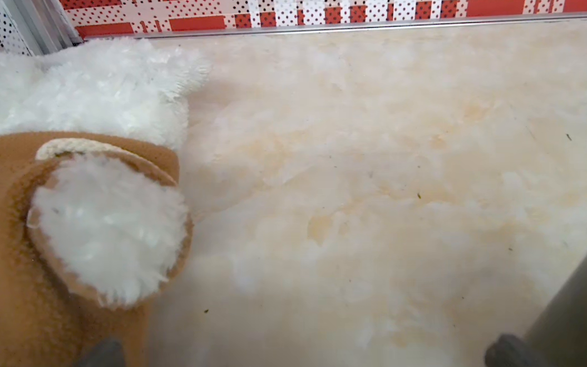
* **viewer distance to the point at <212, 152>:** 29.1cm
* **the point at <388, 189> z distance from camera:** 25.4cm
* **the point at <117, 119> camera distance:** 19.4cm
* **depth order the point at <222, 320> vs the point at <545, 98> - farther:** the point at <545, 98>
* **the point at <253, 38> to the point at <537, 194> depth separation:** 15.5cm
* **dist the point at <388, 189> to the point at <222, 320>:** 12.8cm
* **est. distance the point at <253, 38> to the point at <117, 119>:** 24.0cm
